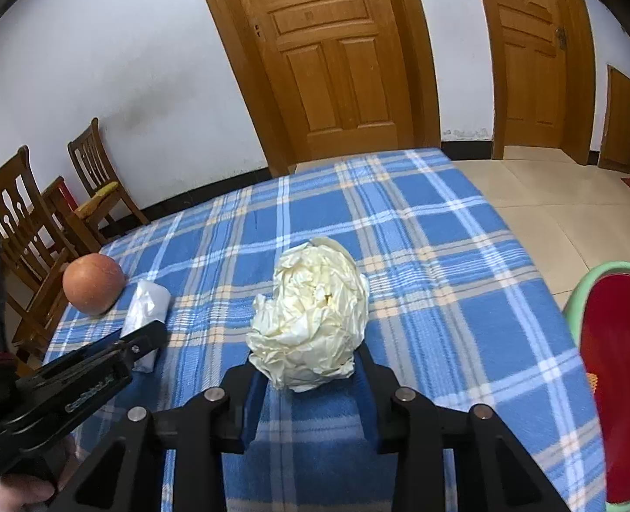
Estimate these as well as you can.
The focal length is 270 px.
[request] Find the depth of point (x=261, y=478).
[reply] Roughly 9.9 centimetres.
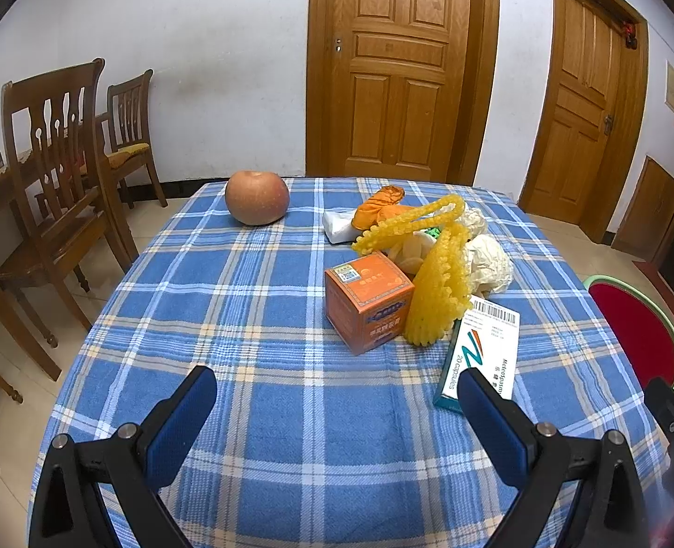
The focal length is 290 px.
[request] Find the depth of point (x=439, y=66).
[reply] Roughly 127.6 centimetres.
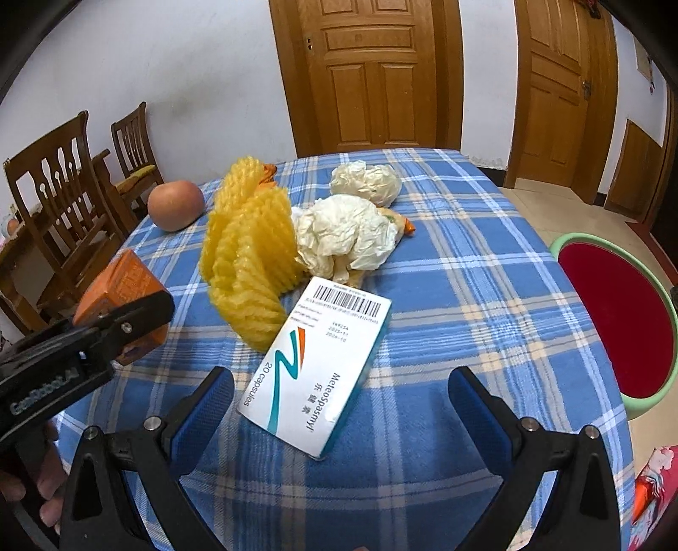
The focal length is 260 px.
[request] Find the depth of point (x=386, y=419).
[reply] Roughly 12.2 centimetres.
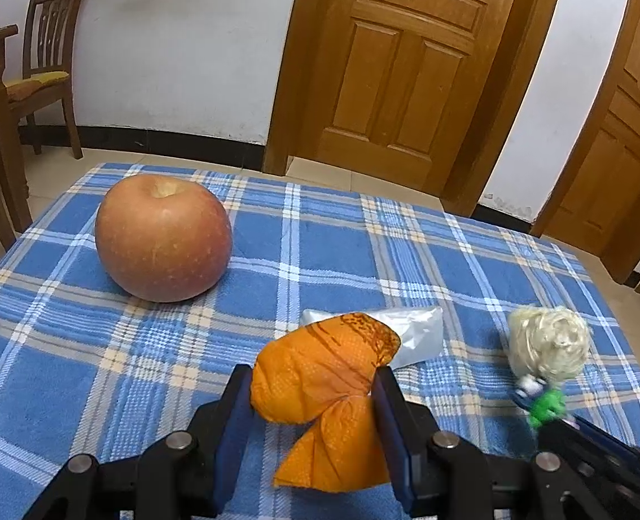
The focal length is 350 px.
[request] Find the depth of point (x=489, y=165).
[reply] Roughly 136.6 centimetres.
